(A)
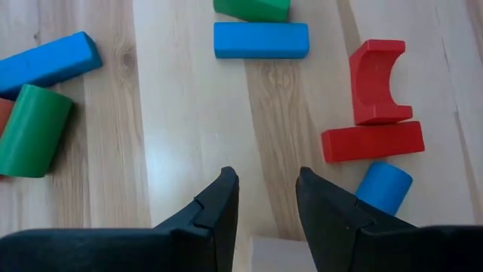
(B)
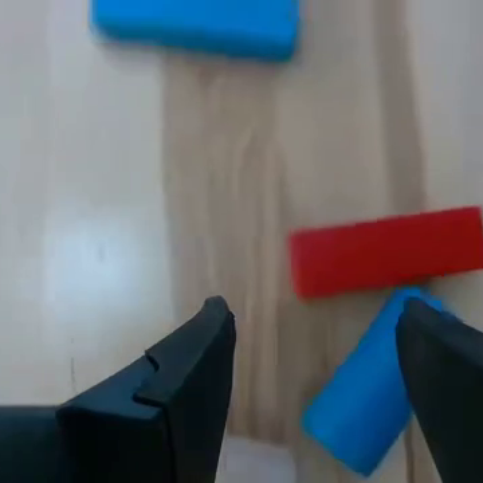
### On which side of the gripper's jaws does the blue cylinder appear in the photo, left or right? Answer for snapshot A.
right

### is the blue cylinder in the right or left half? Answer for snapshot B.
right

